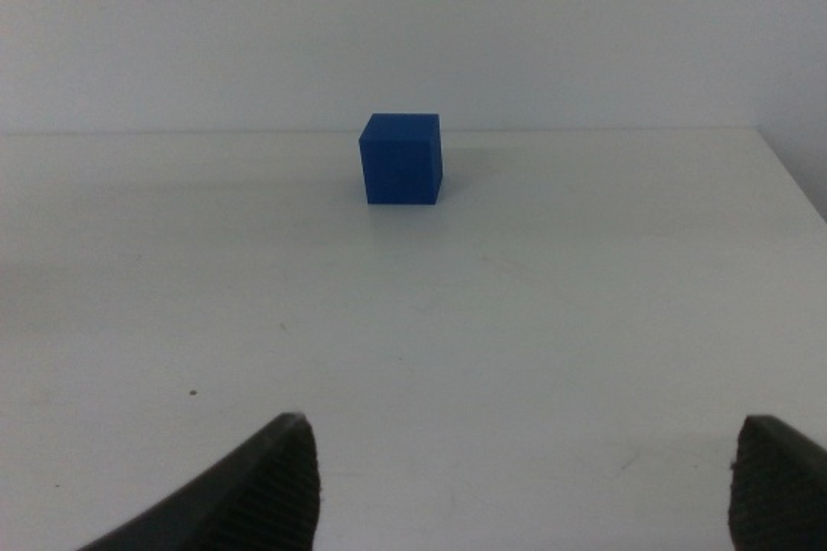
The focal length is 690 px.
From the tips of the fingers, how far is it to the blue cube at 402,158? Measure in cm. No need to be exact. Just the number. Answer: 40
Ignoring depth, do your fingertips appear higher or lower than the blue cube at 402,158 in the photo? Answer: lower
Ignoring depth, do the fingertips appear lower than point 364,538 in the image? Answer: no
